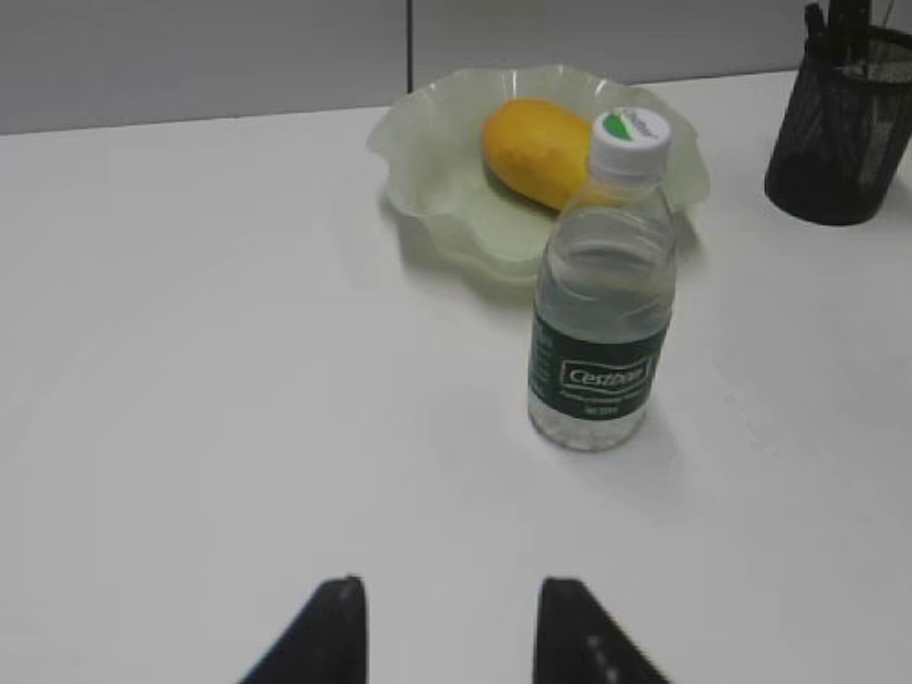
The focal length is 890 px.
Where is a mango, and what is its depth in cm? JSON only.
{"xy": [534, 153], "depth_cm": 56.5}
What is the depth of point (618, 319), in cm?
39.0
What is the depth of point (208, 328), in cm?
51.4
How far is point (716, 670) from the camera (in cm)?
37.4
